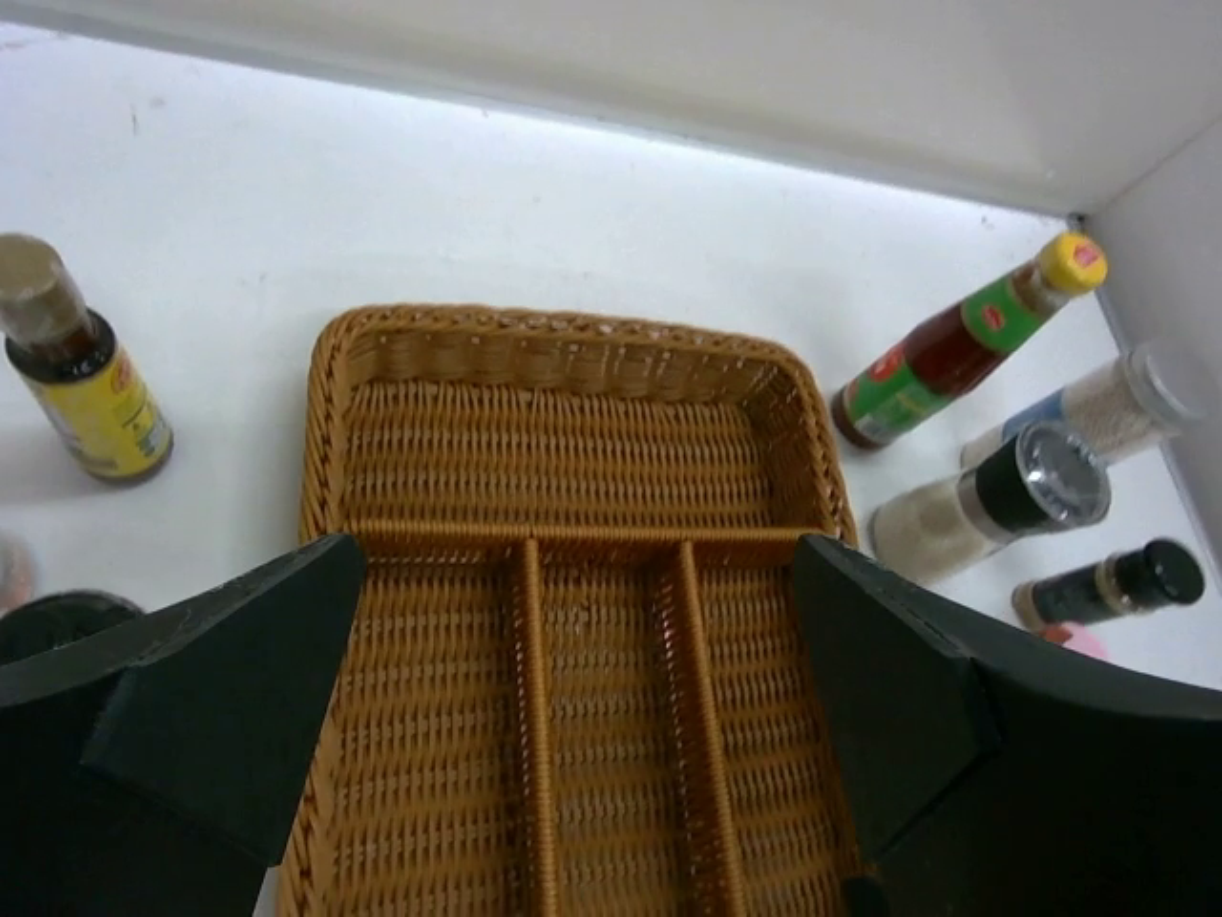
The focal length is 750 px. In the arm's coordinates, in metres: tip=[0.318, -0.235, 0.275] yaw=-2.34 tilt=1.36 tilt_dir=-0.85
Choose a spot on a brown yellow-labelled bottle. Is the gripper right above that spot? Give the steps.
Brown yellow-labelled bottle: at (62, 344)
Spot straight below the gripper: (419, 721)
Error right in the image ≈ -0.157 m
Error up in the image ≈ 0.112 m
Image right, in the arm's axes = (cos(yaw), sin(yaw)) = (cos(-2.34), sin(-2.34)) = (-0.696, -0.718)
Image up, in the arm's axes = (-sin(yaw), cos(yaw)) = (0.718, -0.696)
Move = error right · image right + error up · image up = -0.157 · (-0.696, -0.718) + 0.112 · (0.718, -0.696) = (0.190, 0.035) m
Goal = tip + move = (0.318, -0.235) + (0.190, 0.035) = (0.508, -0.200) m
Distance to move = √(0.190² + 0.035²) = 0.193 m
Lined up (within 0.02 m)? 0.193 ≥ 0.02, so no
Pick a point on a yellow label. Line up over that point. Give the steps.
Yellow label: at (107, 419)
Spot straight below the gripper: (419, 721)
Error right in the image ≈ -0.152 m
Error up in the image ≈ 0.110 m
Image right, in the arm's axes = (cos(yaw), sin(yaw)) = (cos(-2.34), sin(-2.34)) = (-0.696, -0.718)
Image up, in the arm's axes = (-sin(yaw), cos(yaw)) = (0.718, -0.696)
Move = error right · image right + error up · image up = -0.152 · (-0.696, -0.718) + 0.110 · (0.718, -0.696) = (0.185, 0.033) m
Goal = tip + move = (0.318, -0.235) + (0.185, 0.033) = (0.503, -0.202) m
Distance to move = √(0.185² + 0.033²) = 0.188 m
Lined up before the move (within 0.02 m)? 0.188 ≥ 0.02, so no
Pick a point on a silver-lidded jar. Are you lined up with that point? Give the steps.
Silver-lidded jar: at (1041, 486)
Spot straight below the gripper: (419, 721)
Error right in the image ≈ 0.295 m
Error up in the image ≈ 0.113 m
Image right, in the arm's axes = (cos(yaw), sin(yaw)) = (cos(-2.34), sin(-2.34)) = (-0.696, -0.718)
Image up, in the arm's axes = (-sin(yaw), cos(yaw)) = (0.718, -0.696)
Move = error right · image right + error up · image up = 0.295 · (-0.696, -0.718) + 0.113 · (0.718, -0.696) = (-0.124, -0.290) m
Goal = tip + move = (0.318, -0.235) + (-0.124, -0.290) = (0.194, -0.525) m
Distance to move = √((-0.124)² + (-0.290)²) = 0.315 m
Lined up (within 0.02 m)? 0.315 ≥ 0.02, so no
